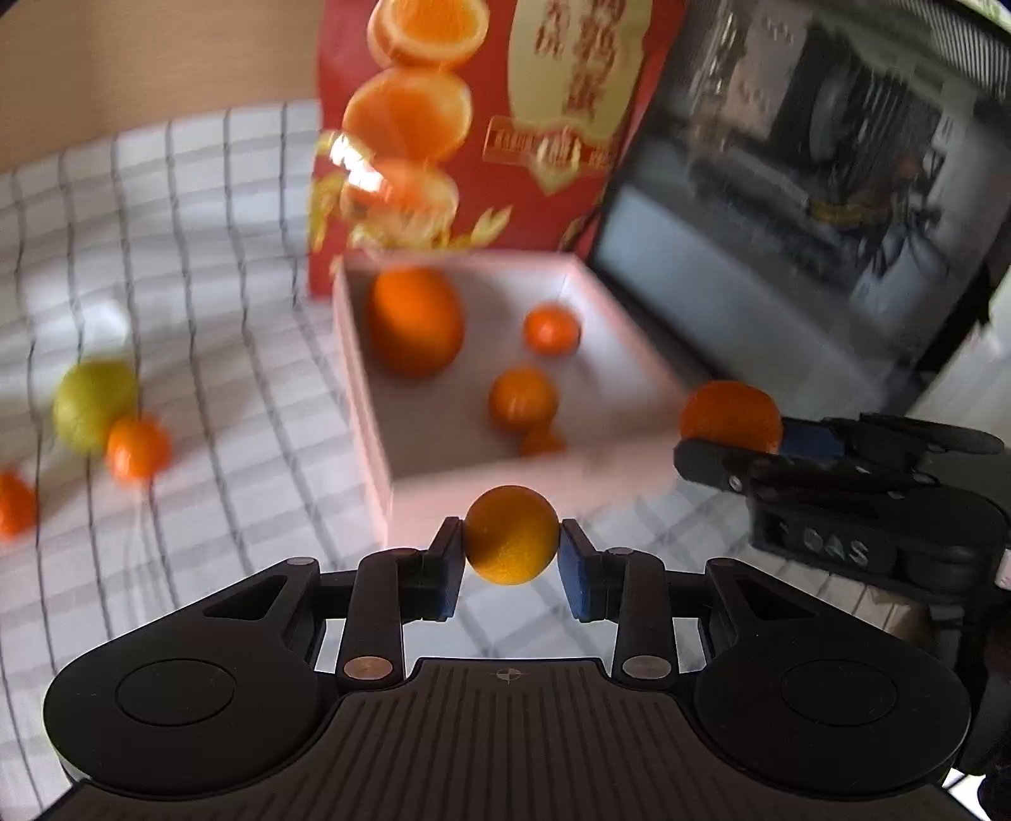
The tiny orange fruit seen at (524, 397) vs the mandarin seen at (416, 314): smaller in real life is the tiny orange fruit.
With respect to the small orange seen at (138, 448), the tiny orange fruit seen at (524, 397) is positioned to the right in the frame.
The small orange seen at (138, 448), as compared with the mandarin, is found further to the left in the image.
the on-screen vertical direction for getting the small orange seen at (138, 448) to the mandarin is up
